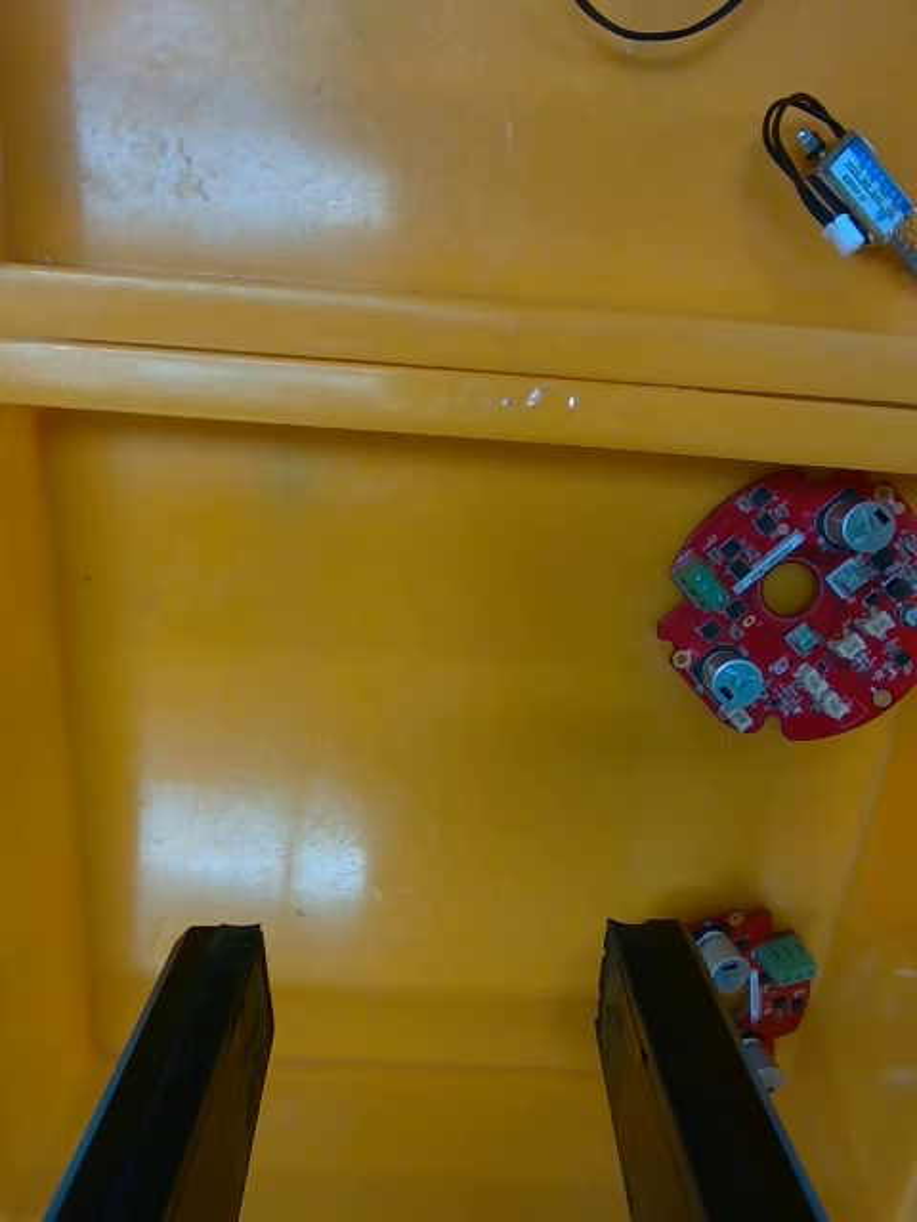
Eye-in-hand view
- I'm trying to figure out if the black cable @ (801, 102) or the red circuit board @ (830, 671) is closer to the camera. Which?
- The black cable
